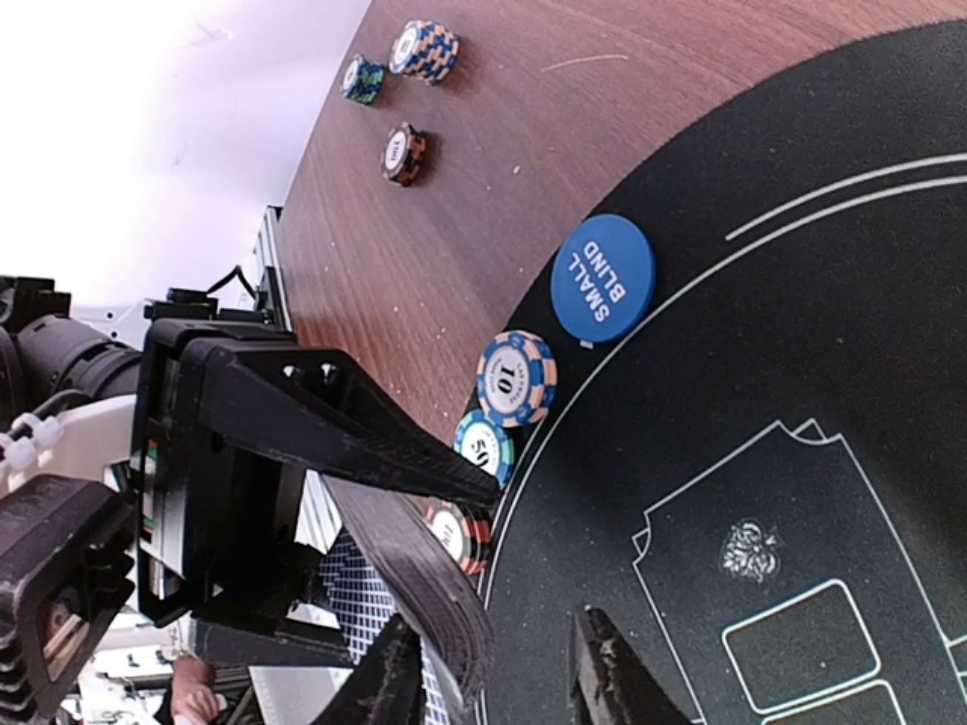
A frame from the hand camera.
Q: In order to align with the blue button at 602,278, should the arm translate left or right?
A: right
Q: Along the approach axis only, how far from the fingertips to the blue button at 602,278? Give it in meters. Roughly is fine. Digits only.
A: 0.12
